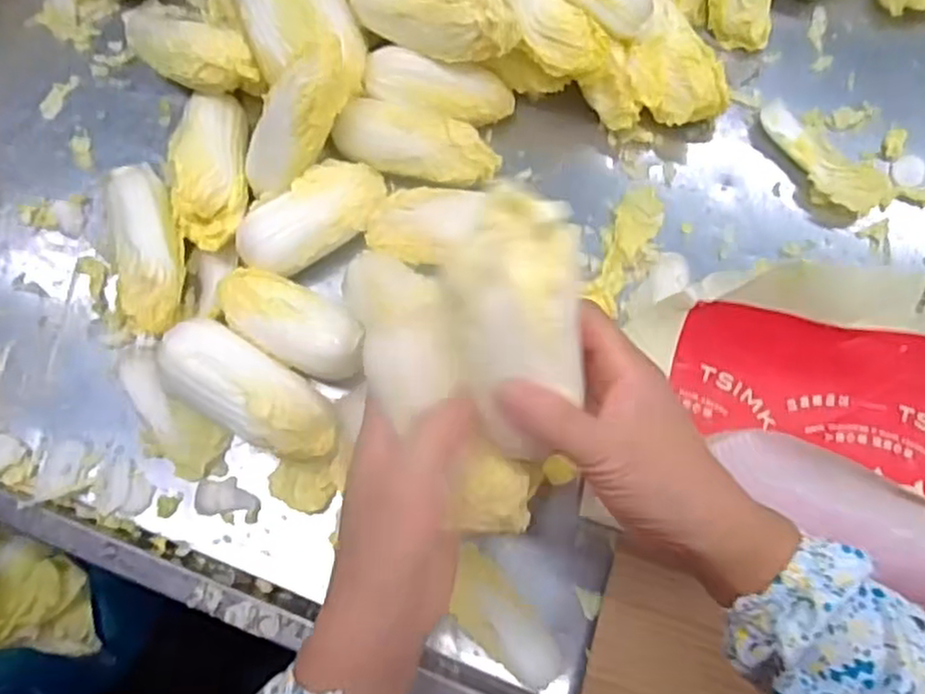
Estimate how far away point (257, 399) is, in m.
0.450
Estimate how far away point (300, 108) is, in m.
0.471
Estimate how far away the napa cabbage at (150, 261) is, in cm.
51.0
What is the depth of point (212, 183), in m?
0.498
